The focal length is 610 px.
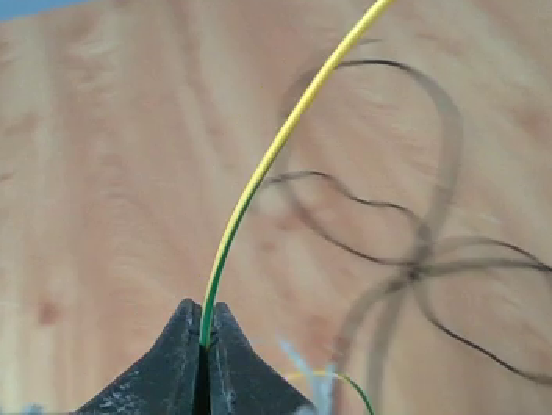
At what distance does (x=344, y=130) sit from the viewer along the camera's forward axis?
1.471 ft

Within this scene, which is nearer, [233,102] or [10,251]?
[10,251]

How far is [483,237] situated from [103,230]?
24.2cm

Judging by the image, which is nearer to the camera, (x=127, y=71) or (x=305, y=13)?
(x=127, y=71)

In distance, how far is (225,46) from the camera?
52.1 cm

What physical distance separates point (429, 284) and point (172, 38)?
0.312 meters

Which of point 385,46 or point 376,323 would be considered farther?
point 385,46

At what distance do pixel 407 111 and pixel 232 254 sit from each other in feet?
0.570

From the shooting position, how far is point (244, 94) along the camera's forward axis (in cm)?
48.0

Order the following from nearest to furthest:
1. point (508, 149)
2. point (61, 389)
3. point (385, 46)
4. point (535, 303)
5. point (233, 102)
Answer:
1. point (61, 389)
2. point (535, 303)
3. point (508, 149)
4. point (233, 102)
5. point (385, 46)

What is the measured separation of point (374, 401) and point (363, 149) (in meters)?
0.183

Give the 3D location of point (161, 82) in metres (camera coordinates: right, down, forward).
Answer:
(-0.094, -0.102, 0.496)

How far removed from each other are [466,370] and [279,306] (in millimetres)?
107

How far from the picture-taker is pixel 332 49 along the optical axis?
0.509 meters

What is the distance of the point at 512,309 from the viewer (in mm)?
353

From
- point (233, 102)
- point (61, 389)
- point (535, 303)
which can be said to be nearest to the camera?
point (61, 389)

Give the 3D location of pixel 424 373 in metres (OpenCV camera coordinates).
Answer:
(0.078, 0.088, 0.330)

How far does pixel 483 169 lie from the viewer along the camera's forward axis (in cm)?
41.9

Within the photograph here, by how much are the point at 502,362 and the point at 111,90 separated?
0.350 m

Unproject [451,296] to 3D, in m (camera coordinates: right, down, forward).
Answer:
(0.099, 0.051, 0.359)

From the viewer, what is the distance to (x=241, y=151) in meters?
0.441

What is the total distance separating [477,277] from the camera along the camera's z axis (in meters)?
0.366

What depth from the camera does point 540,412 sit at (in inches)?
12.41
